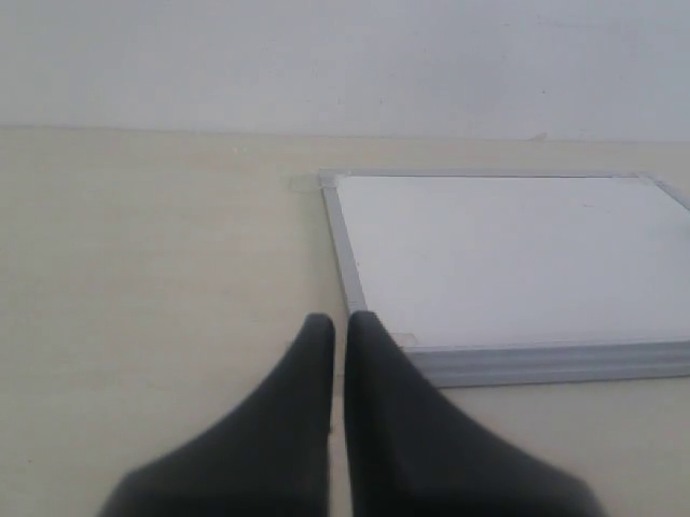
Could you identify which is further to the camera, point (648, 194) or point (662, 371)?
point (648, 194)

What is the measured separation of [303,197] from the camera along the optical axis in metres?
0.548

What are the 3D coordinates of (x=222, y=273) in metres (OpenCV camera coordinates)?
(-0.099, 0.032, 0.435)

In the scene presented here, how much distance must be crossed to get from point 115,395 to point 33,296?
12.8 cm

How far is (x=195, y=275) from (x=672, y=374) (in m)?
0.355

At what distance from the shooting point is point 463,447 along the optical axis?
0.223 feet

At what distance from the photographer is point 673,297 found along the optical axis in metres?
0.435

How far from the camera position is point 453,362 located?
360mm

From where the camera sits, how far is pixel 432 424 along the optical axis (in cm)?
7.4

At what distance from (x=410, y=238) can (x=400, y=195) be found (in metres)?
0.085

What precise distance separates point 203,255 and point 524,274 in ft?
0.899

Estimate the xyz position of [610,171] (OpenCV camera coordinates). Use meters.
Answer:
(0.317, -0.074, 0.633)

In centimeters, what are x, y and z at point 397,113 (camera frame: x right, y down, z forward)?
(6.9, -15.5, 67.8)

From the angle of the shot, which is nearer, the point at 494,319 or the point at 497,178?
the point at 494,319

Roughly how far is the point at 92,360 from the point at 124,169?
0.285 metres

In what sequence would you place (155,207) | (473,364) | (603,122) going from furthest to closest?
(603,122)
(155,207)
(473,364)

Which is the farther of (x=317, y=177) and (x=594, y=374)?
(x=317, y=177)

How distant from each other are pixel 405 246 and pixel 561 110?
1.194 ft

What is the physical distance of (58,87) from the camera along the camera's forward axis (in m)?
0.618

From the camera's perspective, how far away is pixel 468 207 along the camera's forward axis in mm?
547

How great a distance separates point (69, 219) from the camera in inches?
19.41

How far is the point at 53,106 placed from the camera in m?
0.631

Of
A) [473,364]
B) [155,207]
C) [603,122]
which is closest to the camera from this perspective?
[473,364]
